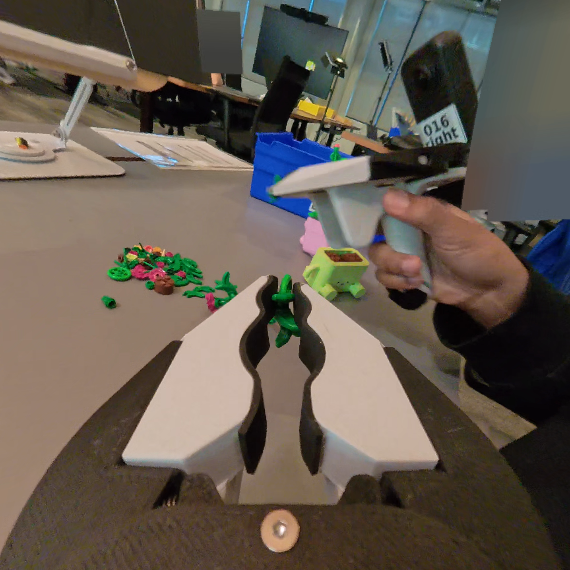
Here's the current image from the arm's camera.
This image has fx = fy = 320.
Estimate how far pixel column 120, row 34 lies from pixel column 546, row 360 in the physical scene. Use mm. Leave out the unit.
560
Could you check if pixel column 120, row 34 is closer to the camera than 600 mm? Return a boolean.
True
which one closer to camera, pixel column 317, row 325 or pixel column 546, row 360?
pixel column 317, row 325
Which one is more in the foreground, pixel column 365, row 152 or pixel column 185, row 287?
pixel column 185, row 287
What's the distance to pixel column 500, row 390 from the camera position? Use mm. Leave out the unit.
283
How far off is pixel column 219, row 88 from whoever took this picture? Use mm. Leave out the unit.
2519
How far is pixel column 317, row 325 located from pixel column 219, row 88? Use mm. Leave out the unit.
2863
